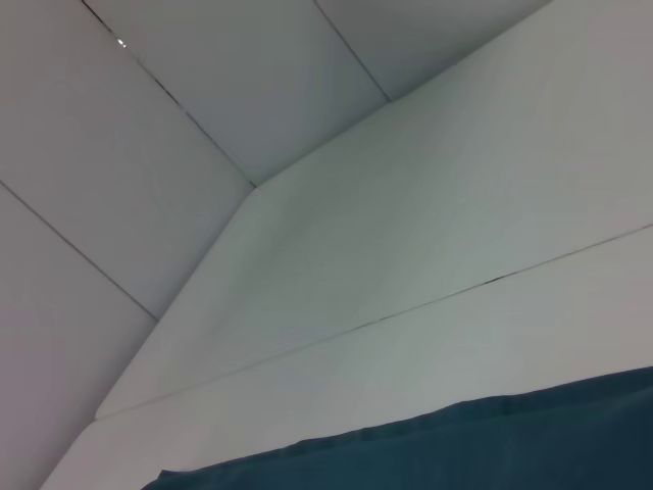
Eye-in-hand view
Work out how far the point at [490, 449] is from the camera's viewpoint.
=> Approximately 0.350m
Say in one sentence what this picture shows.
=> The picture shows a tilted view of pale panelled surfaces with thin seams, with a piece of dark teal, cloth-like material along the bottom.
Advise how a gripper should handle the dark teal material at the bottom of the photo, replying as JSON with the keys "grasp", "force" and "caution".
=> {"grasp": "pinch a fold along its upper edge", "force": "light but firm enough to stop slipping", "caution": "lift slowly, as it looks like soft fabric and may bunch up or snag"}
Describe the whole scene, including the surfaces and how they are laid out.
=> Pale, plain panels fill most of the view, with thin dark seams running between them and the camera tilted at an angle. A darker teal, fabric-like material with a slightly wrinkled edge runs along the bottom, toward the right.
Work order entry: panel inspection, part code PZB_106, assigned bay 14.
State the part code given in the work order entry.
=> The part code is PZB_106.
